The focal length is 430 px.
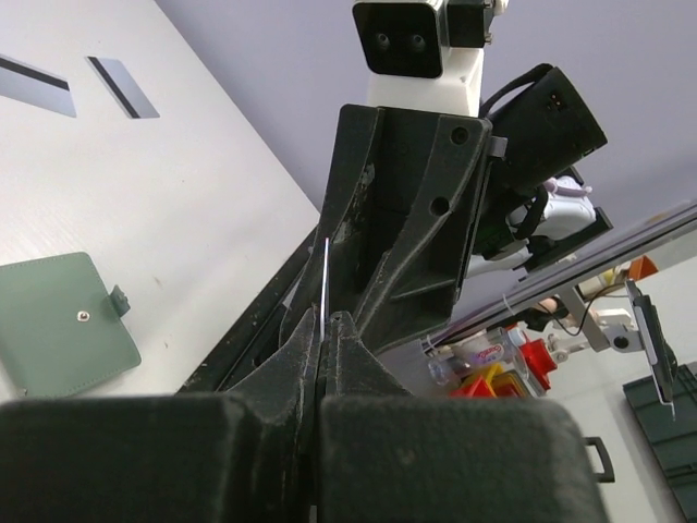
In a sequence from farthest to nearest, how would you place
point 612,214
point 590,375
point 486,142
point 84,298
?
point 590,375 → point 612,214 → point 84,298 → point 486,142

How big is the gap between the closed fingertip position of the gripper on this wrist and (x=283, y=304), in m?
0.425

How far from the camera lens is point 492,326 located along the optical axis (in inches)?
32.05

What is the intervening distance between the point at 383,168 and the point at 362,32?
0.208 feet

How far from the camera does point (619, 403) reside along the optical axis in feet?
7.689

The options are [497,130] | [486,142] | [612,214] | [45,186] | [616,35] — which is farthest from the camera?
[612,214]

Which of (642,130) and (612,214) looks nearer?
(642,130)

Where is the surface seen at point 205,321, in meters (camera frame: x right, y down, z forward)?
(-0.151, 0.057, 0.441)

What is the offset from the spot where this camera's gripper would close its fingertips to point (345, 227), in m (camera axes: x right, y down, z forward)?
(0.004, -0.037, 0.048)

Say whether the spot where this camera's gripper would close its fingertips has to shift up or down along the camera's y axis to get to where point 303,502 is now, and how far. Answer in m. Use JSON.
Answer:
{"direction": "down", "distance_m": 0.020}

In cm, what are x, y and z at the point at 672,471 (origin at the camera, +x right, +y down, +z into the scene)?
(154.2, 98.0, 202.6)

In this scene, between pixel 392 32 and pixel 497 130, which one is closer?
pixel 392 32

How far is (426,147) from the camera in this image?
7.98 inches

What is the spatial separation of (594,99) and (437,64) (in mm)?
554

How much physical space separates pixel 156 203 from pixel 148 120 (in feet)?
0.424

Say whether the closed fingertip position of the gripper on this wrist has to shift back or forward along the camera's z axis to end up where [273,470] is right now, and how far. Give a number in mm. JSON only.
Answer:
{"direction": "back", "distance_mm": 95}

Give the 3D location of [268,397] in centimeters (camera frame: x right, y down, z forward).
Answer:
(-1.5, 2.3, 7.6)

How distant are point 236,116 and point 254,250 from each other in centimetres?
27.3

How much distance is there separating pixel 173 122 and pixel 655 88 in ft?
2.206

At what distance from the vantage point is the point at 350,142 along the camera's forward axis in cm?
20.4

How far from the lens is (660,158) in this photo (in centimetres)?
63.7

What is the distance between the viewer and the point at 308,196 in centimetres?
79.7

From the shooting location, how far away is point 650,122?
0.619m

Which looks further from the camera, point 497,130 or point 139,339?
point 139,339

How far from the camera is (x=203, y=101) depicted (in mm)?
643

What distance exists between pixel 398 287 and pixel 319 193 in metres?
0.622

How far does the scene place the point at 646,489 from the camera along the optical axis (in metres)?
2.048
